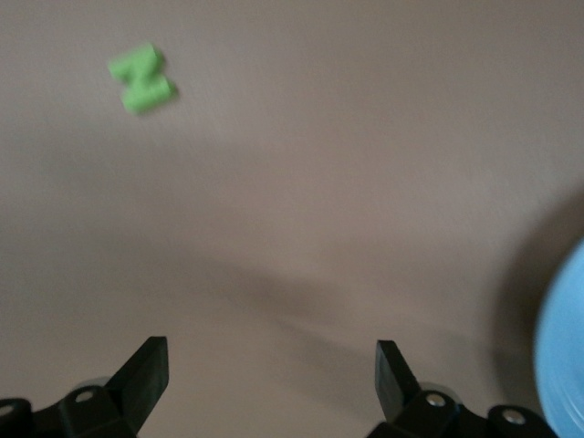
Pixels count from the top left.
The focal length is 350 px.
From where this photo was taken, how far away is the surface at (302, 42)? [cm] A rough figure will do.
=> 20 cm
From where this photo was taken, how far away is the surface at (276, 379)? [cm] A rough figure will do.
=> 23 cm
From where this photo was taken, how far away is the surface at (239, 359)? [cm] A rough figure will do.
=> 23 cm
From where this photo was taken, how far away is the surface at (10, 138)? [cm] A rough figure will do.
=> 23 cm
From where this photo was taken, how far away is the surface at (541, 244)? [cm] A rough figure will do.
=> 20 cm
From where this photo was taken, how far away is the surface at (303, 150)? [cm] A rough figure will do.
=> 21 cm
